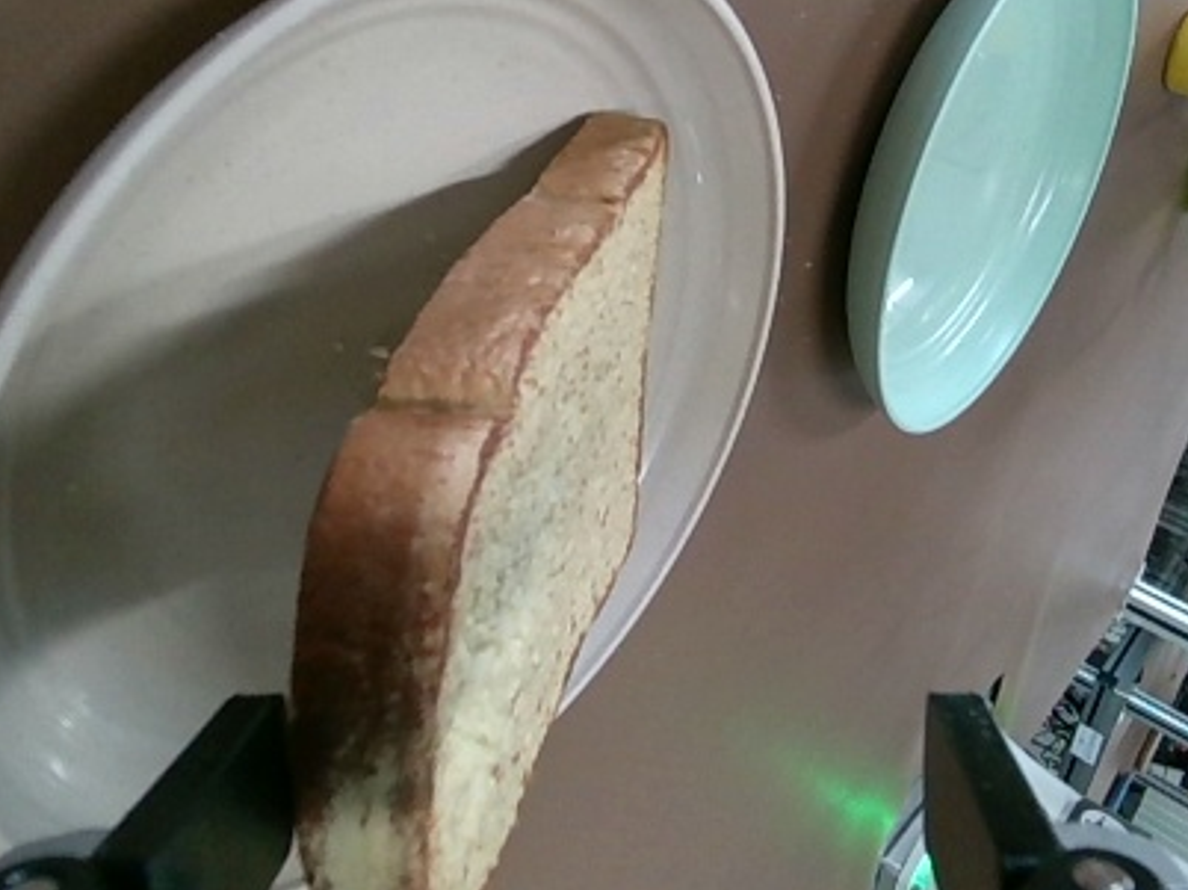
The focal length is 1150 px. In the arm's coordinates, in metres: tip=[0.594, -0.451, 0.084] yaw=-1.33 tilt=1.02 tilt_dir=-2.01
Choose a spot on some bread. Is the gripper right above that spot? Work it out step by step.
Bread: pixel (474, 521)
Where the gripper would land: (500, 642)
Offset right in the image: about -0.005 m
Offset up in the image: about 0.035 m
Image right, in the arm's axes = (cos(yaw), sin(yaw)) = (cos(-1.33), sin(-1.33)) = (0.238, -0.971)
Image up, in the arm's axes = (-sin(yaw), cos(yaw)) = (0.971, 0.238)
Move = offset right * image right + offset up * image up = -0.005 * (0.238, -0.971) + 0.035 * (0.971, 0.238) = (0.033, 0.013) m
Goal = tip + move = (0.594, -0.451) + (0.033, 0.013) = (0.627, -0.438) m
Length of the move = sqrt(0.033^2 + 0.013^2) = 0.035 m
Lined up (within 0.02 m)? 0.035 >= 0.02, so no
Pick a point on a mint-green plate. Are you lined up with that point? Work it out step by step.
Mint-green plate: pixel (1000, 131)
Where the gripper would land: (500, 642)
Offset right in the image: about 0.315 m
Offset up in the image: about -0.075 m, ignoring height (the point only appears above the landing spot because of the viewpoint)
Image right, in the arm's axes = (cos(yaw), sin(yaw)) = (cos(-1.33), sin(-1.33)) = (0.238, -0.971)
Image up, in the arm's axes = (-sin(yaw), cos(yaw)) = (0.971, 0.238)
Move = offset right * image right + offset up * image up = 0.315 * (0.238, -0.971) + (-0.075) * (0.971, 0.238) = (0.002, -0.324) m
Goal = tip + move = (0.594, -0.451) + (0.002, -0.324) = (0.596, -0.775) m
Length of the move = sqrt(0.002^2 + (-0.324)^2) = 0.324 m
Lined up (within 0.02 m)? 0.324 >= 0.02, so no
